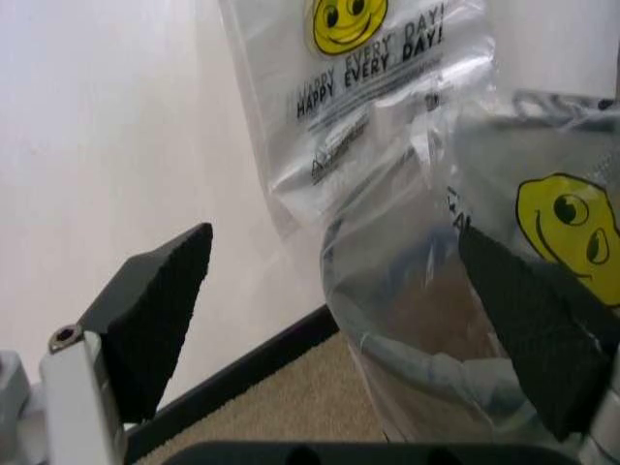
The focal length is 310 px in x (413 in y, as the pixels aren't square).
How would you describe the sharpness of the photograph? The photograph is somewhat soft and grainy, though the larger shapes remain clear.
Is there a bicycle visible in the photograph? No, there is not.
So how far away from us is the spot at 187,267 in this picture (mm)? Roughly is fine. Leave out the unit. 100
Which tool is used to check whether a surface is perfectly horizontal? A spirit level
The spot at 526,117 is it farther from camera than the bagged bin seen at 426,320? No.
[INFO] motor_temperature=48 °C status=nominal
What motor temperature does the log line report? 48 °C
distance camera the spot at 107,108
Use mm. Roughly is fine. Leave out the unit. 376
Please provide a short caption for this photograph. Gripper above a container lined with plastic
